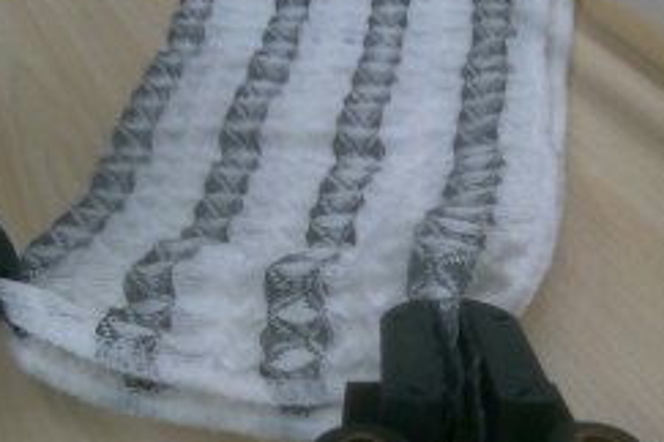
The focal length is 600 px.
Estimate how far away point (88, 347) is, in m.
0.12
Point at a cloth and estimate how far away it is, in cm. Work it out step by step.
Position in the image: (326, 184)
Endpoints: (69, 210), (558, 210)
Span in pixels = 558 - 69 = 489 px
Physical span ≈ 13.6 cm
Distance from the camera = focal length · physical span / span in pixels = 600 · 13.6 / 489 = 16.7 cm
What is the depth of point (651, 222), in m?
0.15
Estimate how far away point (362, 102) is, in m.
0.18
